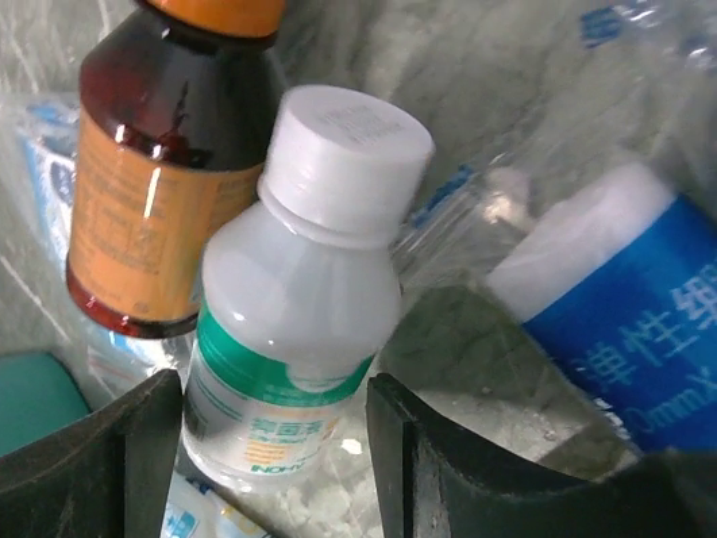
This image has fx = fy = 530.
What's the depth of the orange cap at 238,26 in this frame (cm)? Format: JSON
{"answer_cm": 9.8}
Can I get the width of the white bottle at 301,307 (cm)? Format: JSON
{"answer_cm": 4.2}
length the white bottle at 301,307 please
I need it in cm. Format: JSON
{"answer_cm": 9.8}
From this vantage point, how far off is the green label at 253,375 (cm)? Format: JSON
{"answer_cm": 11.0}
